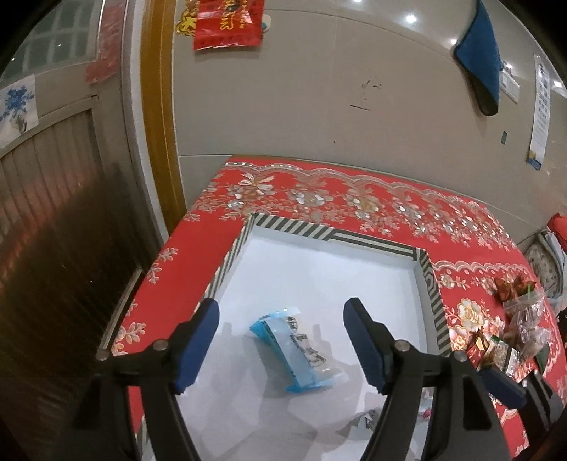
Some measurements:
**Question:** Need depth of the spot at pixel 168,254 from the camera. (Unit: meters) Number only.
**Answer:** 0.242

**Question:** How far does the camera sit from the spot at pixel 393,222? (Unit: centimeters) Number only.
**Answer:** 33.4

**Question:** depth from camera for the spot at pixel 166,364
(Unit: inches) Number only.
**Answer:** 2.5

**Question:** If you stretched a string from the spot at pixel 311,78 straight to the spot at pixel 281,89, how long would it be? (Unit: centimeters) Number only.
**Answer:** 7.4

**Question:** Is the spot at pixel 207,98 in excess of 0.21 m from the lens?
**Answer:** yep

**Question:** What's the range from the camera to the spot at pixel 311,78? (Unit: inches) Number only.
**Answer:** 15.1

